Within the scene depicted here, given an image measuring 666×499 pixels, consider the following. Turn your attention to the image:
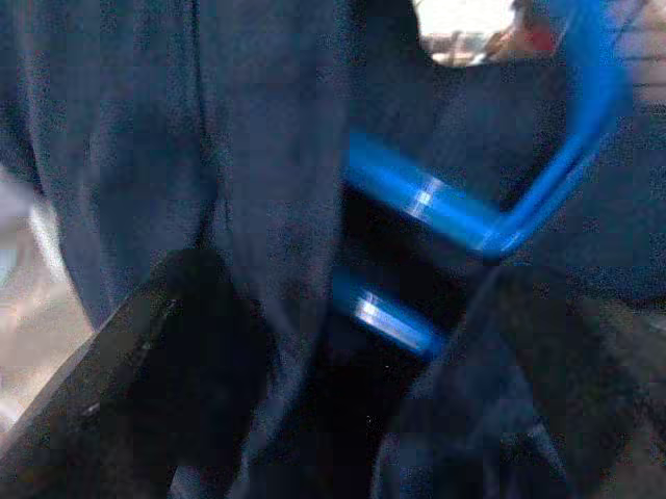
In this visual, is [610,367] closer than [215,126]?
Yes

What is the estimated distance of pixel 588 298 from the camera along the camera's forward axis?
74 millimetres

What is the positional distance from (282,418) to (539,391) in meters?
0.064

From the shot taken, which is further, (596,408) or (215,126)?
(215,126)

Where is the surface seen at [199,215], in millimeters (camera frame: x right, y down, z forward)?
(-33, -8, 100)

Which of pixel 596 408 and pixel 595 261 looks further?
pixel 595 261

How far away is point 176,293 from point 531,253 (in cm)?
8.1

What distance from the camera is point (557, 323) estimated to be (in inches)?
2.98

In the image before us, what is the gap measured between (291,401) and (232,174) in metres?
0.059

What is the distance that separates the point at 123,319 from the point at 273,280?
37 mm

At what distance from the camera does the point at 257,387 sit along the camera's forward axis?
0.347 feet

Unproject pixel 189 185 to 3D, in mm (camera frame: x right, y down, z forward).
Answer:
(-34, -15, 98)

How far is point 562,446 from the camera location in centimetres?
7.1

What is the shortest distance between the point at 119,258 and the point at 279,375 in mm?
49

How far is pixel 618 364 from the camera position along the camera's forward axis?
6.2 cm

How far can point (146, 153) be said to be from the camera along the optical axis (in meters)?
0.097

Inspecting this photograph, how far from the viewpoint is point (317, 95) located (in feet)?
0.276

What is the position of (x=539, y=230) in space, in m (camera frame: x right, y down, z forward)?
(0.048, -0.004, 0.101)

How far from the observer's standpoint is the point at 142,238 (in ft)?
0.335

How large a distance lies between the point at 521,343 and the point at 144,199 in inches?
3.55

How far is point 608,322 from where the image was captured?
0.223ft
